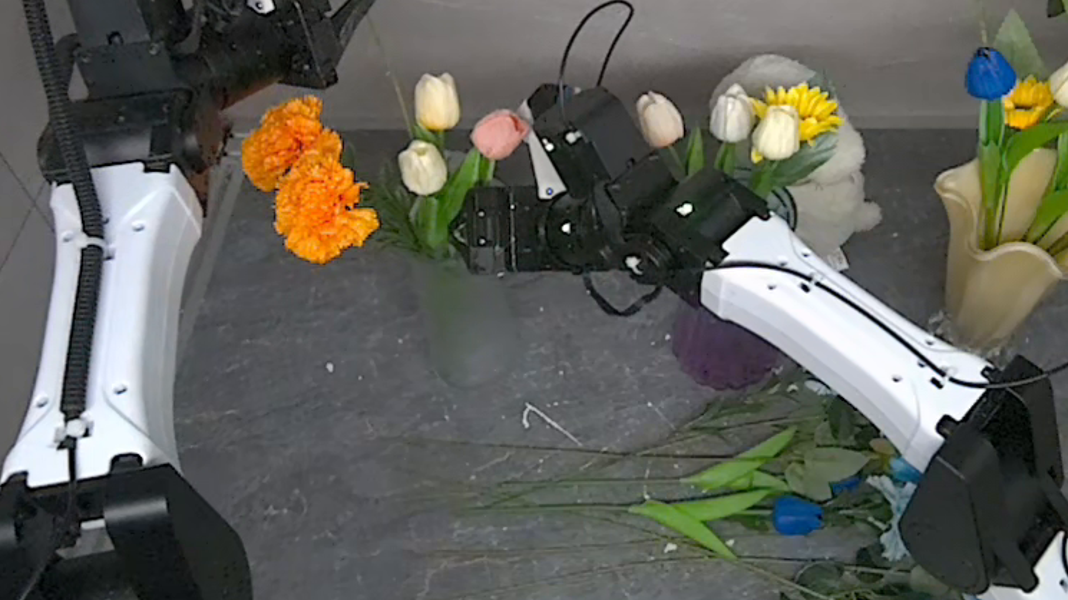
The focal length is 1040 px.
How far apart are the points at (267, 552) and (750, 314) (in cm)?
52.4
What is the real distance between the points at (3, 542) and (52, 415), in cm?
5.7
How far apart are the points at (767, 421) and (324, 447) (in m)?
0.414
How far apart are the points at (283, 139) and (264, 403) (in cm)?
37.2
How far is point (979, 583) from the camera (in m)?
0.614
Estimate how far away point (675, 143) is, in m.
0.850
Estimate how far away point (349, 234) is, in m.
0.713
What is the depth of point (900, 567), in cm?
87.4
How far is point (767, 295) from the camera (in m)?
0.641
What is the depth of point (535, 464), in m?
0.958
